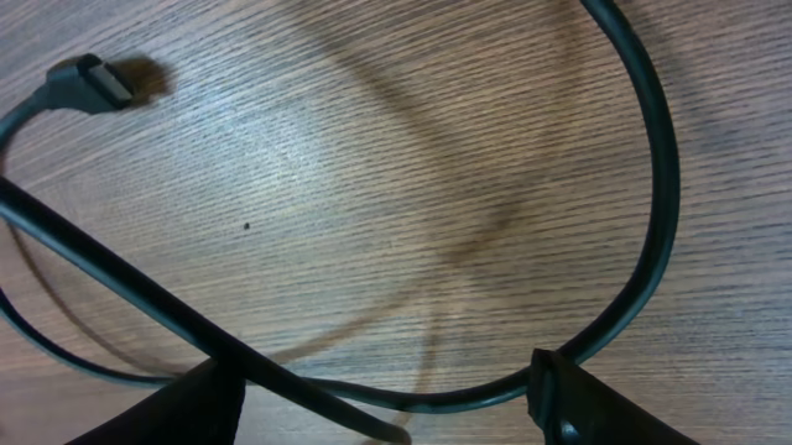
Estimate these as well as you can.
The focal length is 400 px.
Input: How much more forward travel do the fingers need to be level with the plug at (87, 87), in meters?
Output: 0.09
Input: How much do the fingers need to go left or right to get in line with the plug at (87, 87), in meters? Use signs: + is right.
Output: -0.12
